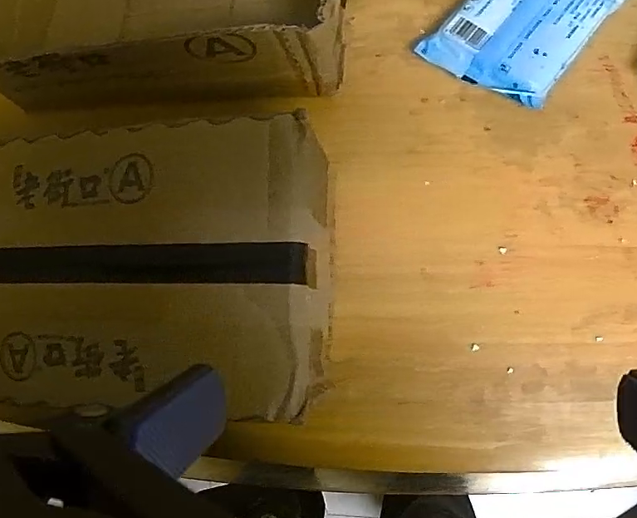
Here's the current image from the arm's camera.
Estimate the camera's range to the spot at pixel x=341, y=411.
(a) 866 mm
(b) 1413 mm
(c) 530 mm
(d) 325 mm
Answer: (d)
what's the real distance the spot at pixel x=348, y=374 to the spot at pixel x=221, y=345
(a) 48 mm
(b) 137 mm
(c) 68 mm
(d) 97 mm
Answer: (d)
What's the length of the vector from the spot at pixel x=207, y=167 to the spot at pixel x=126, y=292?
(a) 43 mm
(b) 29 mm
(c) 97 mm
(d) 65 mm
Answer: (d)
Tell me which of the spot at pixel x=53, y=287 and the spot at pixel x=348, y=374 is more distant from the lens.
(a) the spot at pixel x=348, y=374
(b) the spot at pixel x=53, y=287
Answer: (a)
